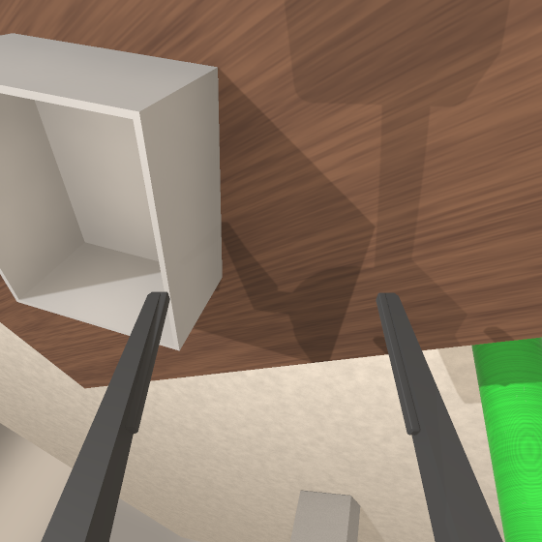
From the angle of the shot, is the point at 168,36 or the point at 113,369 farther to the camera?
the point at 113,369

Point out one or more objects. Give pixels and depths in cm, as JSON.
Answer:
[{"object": "bin", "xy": [98, 187], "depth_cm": 17.7}]

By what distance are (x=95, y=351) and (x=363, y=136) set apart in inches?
11.14

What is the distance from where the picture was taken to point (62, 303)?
0.568 ft

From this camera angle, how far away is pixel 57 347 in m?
0.322

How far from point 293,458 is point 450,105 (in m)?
2.369

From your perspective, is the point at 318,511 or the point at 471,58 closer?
the point at 471,58

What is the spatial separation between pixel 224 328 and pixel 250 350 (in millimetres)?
25

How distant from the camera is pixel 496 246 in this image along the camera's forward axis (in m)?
0.142

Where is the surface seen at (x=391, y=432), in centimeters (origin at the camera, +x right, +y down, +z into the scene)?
(56.3, 75.3, 164.5)

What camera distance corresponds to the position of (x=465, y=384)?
1.292m

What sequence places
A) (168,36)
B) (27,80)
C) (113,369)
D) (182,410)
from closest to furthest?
(27,80)
(168,36)
(113,369)
(182,410)

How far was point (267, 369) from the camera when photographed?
1.595m

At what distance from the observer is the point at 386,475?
6.407 feet

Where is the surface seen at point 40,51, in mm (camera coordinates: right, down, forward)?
(-81, -77, 124)

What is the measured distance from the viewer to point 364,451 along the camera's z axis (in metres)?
1.843

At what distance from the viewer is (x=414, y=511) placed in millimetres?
2162
